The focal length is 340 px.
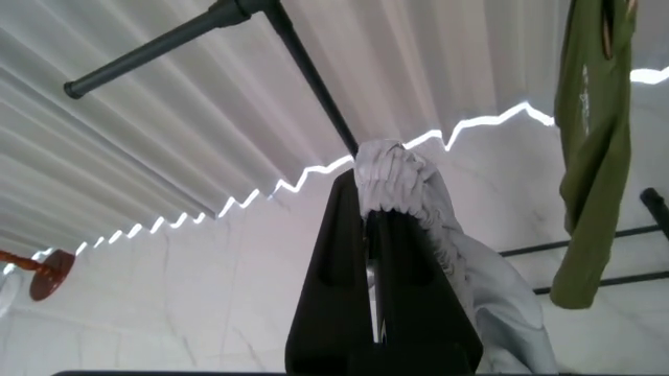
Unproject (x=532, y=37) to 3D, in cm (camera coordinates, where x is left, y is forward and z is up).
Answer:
(-70.8, 118.2, 54.5)

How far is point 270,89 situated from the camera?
1326 millimetres

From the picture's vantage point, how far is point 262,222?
1.765 m

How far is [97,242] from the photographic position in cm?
222.9

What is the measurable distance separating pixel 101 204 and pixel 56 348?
2.876ft

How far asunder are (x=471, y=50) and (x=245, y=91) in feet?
2.845

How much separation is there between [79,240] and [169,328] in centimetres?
106.6

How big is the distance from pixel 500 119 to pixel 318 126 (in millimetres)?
802

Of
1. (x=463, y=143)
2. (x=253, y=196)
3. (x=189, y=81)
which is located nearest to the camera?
(x=189, y=81)

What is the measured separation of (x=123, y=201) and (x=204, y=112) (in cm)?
87.2

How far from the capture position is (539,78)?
4.266 feet

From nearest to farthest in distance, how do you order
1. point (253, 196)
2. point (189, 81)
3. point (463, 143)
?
point (189, 81) < point (463, 143) < point (253, 196)

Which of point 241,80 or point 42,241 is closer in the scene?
point 241,80

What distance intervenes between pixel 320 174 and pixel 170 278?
3.242 feet

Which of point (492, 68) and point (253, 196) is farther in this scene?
point (253, 196)

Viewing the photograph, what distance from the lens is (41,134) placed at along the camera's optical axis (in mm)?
1412

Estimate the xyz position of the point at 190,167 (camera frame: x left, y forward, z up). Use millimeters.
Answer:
(681, 1626, 113)

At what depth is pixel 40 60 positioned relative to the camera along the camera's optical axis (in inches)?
45.34

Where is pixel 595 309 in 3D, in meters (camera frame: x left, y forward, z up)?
(-0.793, 1.011, -0.357)

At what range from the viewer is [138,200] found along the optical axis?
6.054 feet

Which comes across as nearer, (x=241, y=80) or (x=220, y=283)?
(x=241, y=80)

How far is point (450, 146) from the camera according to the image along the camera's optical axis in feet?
5.029

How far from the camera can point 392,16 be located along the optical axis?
3.648ft
